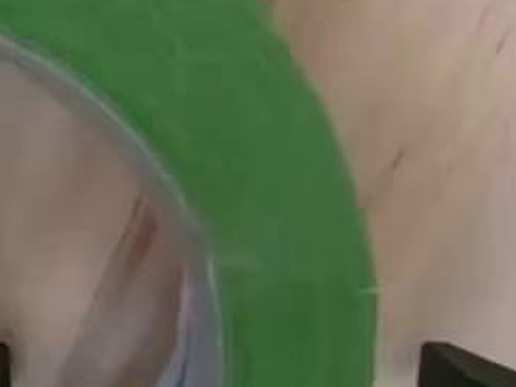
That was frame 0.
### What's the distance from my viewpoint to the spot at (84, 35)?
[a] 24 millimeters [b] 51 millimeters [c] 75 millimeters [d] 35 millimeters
c

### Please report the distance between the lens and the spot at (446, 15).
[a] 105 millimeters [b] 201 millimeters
a

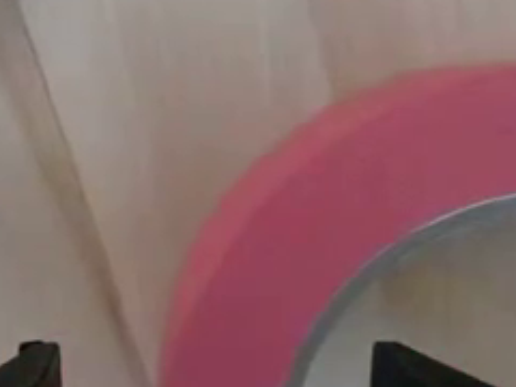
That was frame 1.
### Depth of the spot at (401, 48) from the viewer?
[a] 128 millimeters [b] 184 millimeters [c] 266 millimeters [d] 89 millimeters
a

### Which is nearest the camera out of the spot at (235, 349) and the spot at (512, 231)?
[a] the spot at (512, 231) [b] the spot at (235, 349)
b

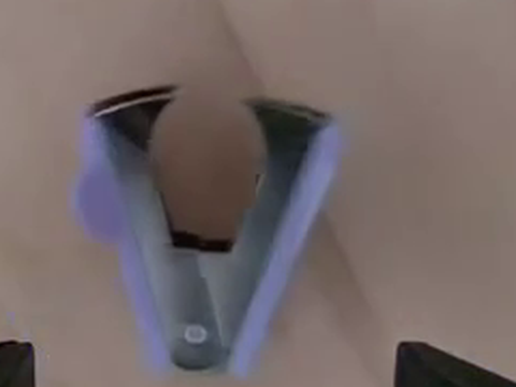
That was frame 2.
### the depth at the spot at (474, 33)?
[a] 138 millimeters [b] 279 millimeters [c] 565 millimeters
a

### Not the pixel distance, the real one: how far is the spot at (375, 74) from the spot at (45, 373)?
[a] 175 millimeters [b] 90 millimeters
b

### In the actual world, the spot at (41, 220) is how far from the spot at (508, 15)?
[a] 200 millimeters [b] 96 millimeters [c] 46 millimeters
b

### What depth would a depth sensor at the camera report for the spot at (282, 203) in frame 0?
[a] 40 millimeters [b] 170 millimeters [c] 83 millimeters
c

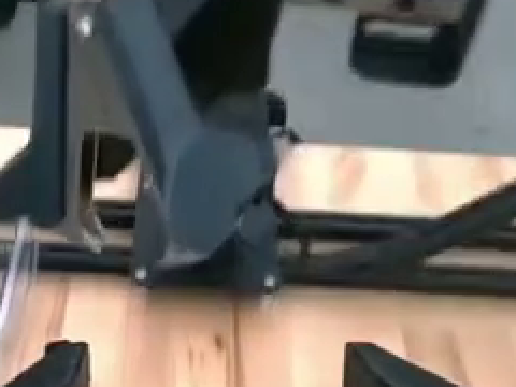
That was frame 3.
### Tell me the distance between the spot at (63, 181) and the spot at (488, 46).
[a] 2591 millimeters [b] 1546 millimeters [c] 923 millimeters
a

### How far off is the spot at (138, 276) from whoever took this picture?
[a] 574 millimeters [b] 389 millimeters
a

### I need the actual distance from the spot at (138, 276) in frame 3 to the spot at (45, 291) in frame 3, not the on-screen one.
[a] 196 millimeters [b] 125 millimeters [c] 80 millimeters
c

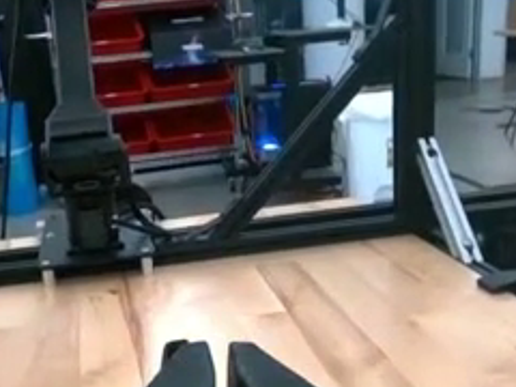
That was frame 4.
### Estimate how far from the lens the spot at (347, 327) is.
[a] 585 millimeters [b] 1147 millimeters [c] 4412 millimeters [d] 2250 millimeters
a

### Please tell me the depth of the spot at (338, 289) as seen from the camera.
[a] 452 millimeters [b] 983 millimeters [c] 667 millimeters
c

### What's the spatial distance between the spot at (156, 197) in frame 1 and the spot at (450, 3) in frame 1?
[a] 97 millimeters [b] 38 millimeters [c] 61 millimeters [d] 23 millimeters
c

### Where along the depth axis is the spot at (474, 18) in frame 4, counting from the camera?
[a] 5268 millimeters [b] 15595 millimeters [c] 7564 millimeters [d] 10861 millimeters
a

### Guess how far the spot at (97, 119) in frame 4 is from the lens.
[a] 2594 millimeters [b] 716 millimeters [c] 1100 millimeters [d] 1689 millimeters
b

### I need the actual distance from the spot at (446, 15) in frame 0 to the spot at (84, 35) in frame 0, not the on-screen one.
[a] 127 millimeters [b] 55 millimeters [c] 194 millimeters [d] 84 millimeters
b

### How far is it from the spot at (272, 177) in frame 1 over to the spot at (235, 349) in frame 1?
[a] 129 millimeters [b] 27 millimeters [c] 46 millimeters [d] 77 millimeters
b

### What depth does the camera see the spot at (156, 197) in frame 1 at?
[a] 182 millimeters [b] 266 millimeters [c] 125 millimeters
c

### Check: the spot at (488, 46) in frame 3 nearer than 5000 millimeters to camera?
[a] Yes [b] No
a

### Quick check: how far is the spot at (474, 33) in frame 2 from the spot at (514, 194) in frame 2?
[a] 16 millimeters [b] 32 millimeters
b

